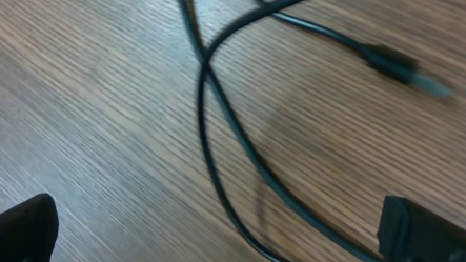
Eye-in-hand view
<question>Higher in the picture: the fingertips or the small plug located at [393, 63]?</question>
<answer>the small plug located at [393, 63]</answer>
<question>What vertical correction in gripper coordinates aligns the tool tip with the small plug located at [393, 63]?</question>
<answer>23 millimeters up</answer>
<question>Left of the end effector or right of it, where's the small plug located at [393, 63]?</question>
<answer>right</answer>
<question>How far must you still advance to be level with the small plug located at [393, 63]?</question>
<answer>56 millimeters</answer>
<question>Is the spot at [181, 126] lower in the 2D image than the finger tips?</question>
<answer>no</answer>
